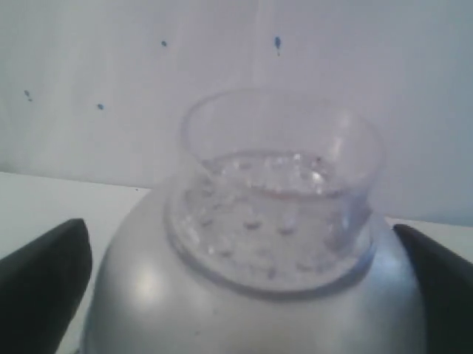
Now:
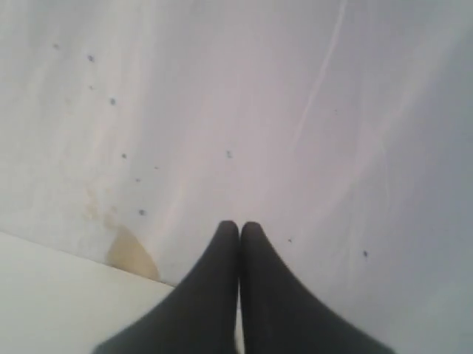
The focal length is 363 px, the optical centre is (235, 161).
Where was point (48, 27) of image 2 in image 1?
out of view
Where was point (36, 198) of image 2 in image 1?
out of view
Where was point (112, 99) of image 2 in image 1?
out of view
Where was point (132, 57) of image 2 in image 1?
out of view
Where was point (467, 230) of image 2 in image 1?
out of view
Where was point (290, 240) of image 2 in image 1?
[162, 31]
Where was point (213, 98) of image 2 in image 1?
out of view
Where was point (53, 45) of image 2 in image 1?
out of view
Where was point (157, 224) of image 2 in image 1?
out of view
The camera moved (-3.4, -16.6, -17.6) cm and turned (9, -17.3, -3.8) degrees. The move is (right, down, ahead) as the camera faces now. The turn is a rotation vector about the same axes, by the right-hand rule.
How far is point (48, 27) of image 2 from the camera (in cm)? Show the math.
Match in image 1: out of view, so can't triangulate
Estimated depth ≈ 52.5 cm
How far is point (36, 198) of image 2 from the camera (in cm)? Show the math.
Match in image 1: out of view, so can't triangulate
Estimated depth ≈ 68.4 cm
